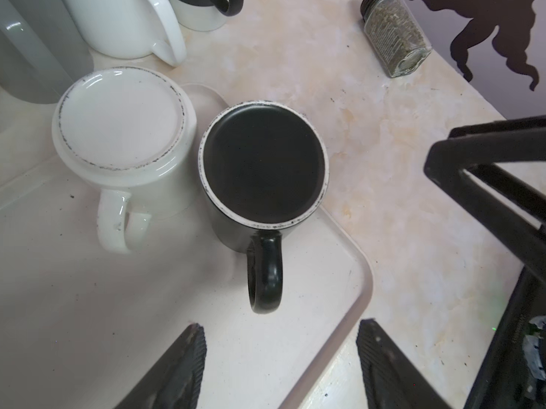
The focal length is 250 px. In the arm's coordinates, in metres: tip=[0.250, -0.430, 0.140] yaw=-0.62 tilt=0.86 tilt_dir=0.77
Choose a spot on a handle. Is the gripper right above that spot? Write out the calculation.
Handle: at (265, 271)
Where the gripper would land: (247, 319)
Gap right in the picture ≈ 0.001 m
Gap up in the picture ≈ 0.028 m
Picture right, in the arm's axes = (cos(yaw), sin(yaw)) = (cos(-0.62), sin(-0.62)) = (0.814, -0.581)
Picture up, in the arm's axes = (-sin(yaw), cos(yaw)) = (0.581, 0.814)
Move = gap right × picture right + gap up × picture up = 0.001 × (0.814, -0.581) + 0.028 × (0.581, 0.814) = (0.017, 0.022) m
New position = tip + move = (0.250, -0.430) + (0.017, 0.022) = (0.267, -0.408) m
Distance to move = √(0.017² + 0.022²) = 0.028 m
Lined up (within 0.02 m)? 0.028 ≥ 0.02, so no
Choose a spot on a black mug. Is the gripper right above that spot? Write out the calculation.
Black mug: at (262, 157)
Where the gripper would land: (247, 319)
Gap right in the picture ≈ -0.005 m, after correcting for the viewing angle (in raw pixels, the point is right of the landing spot)
Gap up in the picture ≈ 0.089 m
Picture right, in the arm's axes = (cos(yaw), sin(yaw)) = (cos(-0.62), sin(-0.62)) = (0.814, -0.581)
Picture up, in the arm's axes = (-sin(yaw), cos(yaw)) = (0.581, 0.814)
Move = gap right × picture right + gap up × picture up = -0.005 × (0.814, -0.581) + 0.089 × (0.581, 0.814) = (0.048, 0.075) m
New position = tip + move = (0.250, -0.430) + (0.048, 0.075) = (0.298, -0.355) m
Distance to move = √(0.048² + 0.075²) = 0.089 m
Lined up (within 0.02 m)? 0.089 ≥ 0.02, so no
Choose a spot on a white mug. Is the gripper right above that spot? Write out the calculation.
White mug: at (124, 125)
Where the gripper would land: (247, 319)
Gap right in the picture ≈ -0.088 m
Gap up in the picture ≈ 0.108 m
Picture right, in the arm's axes = (cos(yaw), sin(yaw)) = (cos(-0.62), sin(-0.62)) = (0.814, -0.581)
Picture up, in the arm's axes = (-sin(yaw), cos(yaw)) = (0.581, 0.814)
Move = gap right × picture right + gap up × picture up = -0.088 × (0.814, -0.581) + 0.108 × (0.581, 0.814) = (-0.009, 0.139) m
New position = tip + move = (0.250, -0.430) + (-0.009, 0.139) = (0.241, -0.291) m
Distance to move = √((-0.009)² + 0.139²) = 0.139 m
Lined up (within 0.02 m)? 0.139 ≥ 0.02, so no
